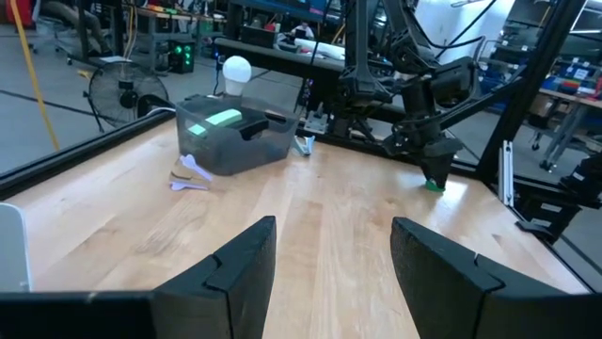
What's the camera depth reading for the point at x=178, y=46? A rough figure will do. Write numbers in words.

Four hundred twenty-nine centimetres

Please report the distance between the lens and the point at x=63, y=131. A rough figure will do. Write numbers in words.

Two hundred thirty-three centimetres

How far off is the point at x=394, y=51 from whoever took this picture? A rough figure will do. Write numbers in words.

Fifty-seven centimetres

Determine whether the point at x=573, y=74 is positioned at a distance of less than 190 centimetres from the camera.

No

